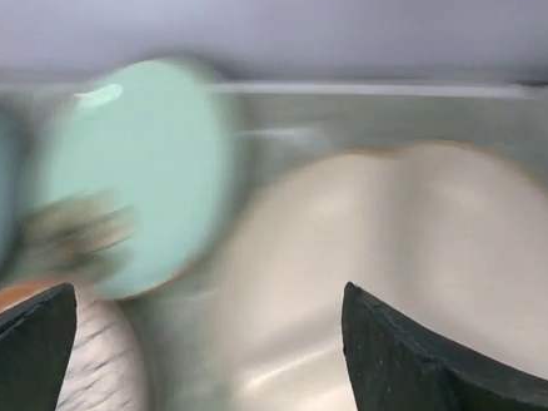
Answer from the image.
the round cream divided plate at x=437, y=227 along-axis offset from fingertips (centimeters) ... 12.4
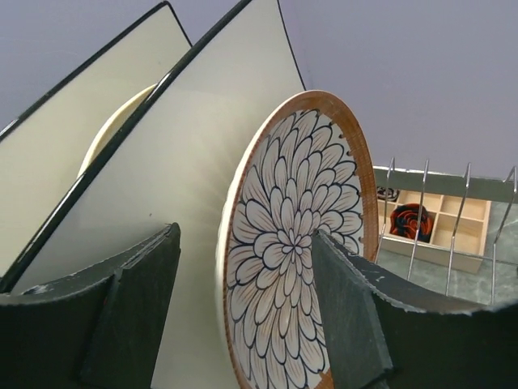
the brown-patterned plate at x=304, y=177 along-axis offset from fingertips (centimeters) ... 7.9
